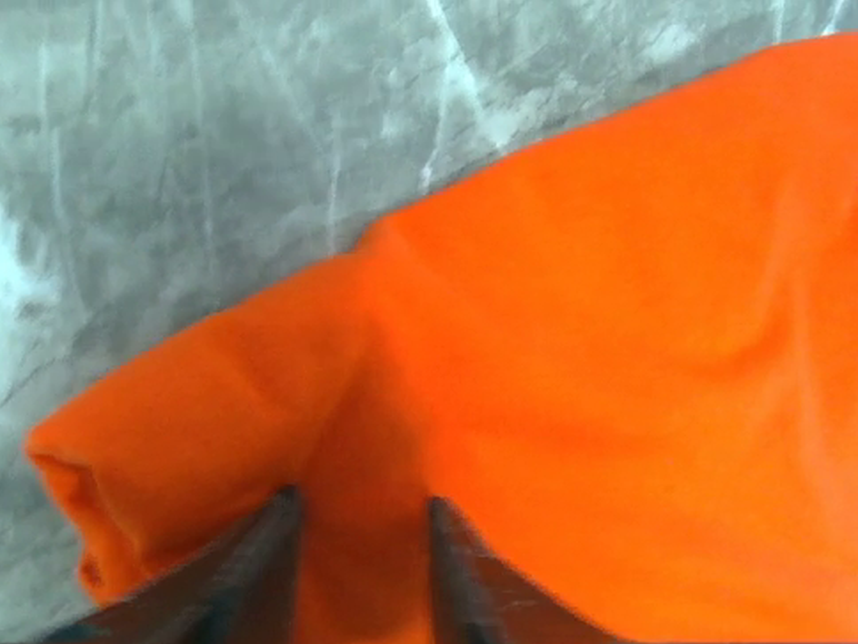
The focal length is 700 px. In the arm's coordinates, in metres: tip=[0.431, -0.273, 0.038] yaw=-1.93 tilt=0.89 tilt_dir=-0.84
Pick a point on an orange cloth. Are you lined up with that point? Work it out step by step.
Orange cloth: pixel (628, 343)
Going straight down, the gripper lands at: (357, 508)
Gap right in the image ≈ 0.077 m
Gap up in the image ≈ 0.035 m
Image right, in the arm's axes = (cos(yaw), sin(yaw)) = (cos(-1.93), sin(-1.93)) = (-0.352, -0.936)
Image up, in the arm's axes = (-sin(yaw), cos(yaw)) = (0.936, -0.352)
Move = gap right × image right + gap up × image up = 0.077 × (-0.352, -0.936) + 0.035 × (0.936, -0.352) = (0.006, -0.084) m
Goal = tip + move = (0.431, -0.273) + (0.006, -0.084) = (0.437, -0.357) m
Length of the move = √(0.006² + (-0.084)²) = 0.084 m
Lined up (within 0.02 m)? 0.084 ≥ 0.02, so no
